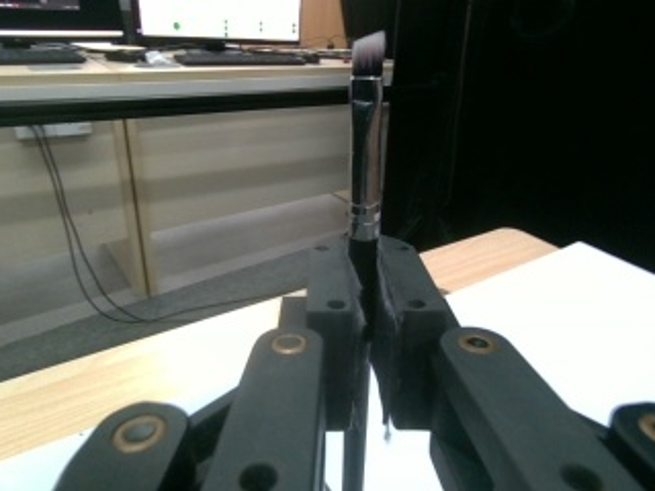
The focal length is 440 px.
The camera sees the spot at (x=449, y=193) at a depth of 153.8 cm.
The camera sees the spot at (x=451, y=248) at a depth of 59.3 cm.
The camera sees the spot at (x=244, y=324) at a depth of 42.2 cm.
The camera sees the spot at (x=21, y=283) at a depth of 156.2 cm.
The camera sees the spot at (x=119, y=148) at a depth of 123.1 cm.
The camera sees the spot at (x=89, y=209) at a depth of 124.4 cm.
